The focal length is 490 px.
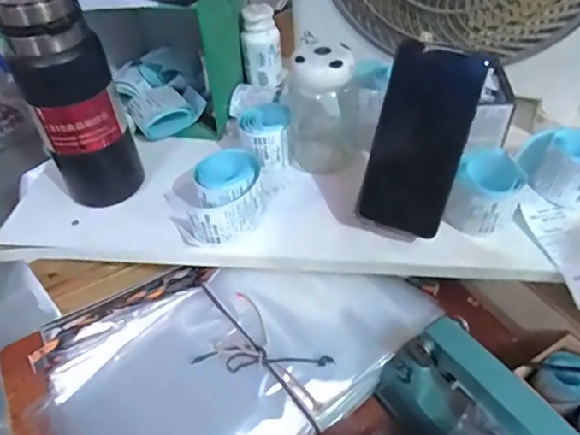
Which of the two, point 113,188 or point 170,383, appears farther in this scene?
point 113,188

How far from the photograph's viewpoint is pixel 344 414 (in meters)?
0.448

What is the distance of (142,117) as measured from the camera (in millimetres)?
591

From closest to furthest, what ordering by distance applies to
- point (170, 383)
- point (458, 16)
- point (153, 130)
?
point (170, 383), point (458, 16), point (153, 130)

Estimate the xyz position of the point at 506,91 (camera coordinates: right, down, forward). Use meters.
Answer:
(0.222, -0.130, 0.499)

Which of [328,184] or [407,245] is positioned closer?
[407,245]

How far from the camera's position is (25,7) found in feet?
1.278

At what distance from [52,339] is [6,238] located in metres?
0.124

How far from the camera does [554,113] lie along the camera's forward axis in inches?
22.48

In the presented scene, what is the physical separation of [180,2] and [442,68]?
0.880ft

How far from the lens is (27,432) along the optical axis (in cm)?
47.2

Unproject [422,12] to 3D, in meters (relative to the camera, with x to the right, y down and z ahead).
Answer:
(0.147, -0.228, 0.543)

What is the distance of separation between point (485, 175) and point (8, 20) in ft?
1.481

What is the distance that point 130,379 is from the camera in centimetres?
45.5

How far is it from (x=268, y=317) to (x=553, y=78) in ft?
1.360

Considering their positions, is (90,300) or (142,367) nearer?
(142,367)

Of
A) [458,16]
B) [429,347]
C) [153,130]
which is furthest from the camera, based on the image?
[153,130]

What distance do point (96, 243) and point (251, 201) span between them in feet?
0.587

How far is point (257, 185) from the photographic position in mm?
469

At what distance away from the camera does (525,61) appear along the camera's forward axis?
0.544 m

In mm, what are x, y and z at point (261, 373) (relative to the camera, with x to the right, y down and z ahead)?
(-26, 142, 439)

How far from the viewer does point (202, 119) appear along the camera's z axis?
24.47 inches

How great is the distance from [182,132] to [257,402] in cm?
34.8
